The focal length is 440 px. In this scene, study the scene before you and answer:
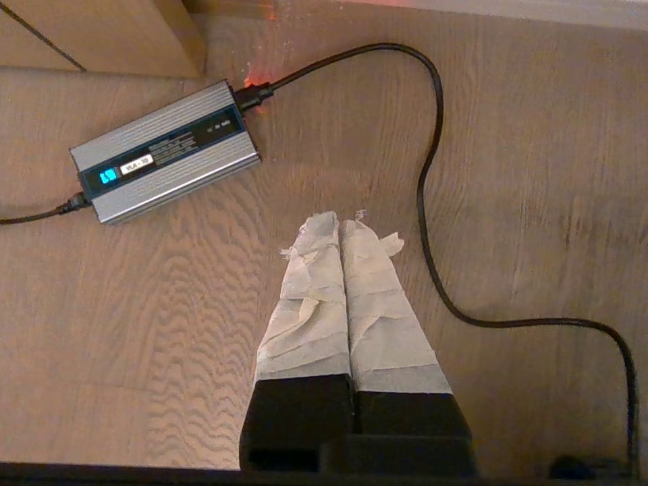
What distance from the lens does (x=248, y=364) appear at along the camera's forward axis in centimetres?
57.7

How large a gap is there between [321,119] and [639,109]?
415mm

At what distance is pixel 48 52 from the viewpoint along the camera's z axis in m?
0.504

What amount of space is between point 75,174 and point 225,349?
12.38 inches

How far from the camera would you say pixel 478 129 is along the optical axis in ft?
1.931

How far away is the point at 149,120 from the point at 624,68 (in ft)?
2.025

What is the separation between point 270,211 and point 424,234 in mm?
205

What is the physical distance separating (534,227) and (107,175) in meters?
0.551

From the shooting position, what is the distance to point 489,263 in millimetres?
588

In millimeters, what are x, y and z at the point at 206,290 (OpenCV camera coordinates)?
(-159, 64, 576)

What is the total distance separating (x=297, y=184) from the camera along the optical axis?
1.907 feet

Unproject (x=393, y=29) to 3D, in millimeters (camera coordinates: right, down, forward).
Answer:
(91, -283, 586)

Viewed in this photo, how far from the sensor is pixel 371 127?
22.99 inches

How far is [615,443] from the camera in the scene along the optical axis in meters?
0.591

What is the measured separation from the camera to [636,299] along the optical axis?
23.36 inches

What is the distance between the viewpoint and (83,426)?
22.39 inches

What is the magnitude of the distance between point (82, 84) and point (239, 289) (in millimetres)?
353

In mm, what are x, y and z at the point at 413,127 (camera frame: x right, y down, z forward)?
(117, -151, 586)
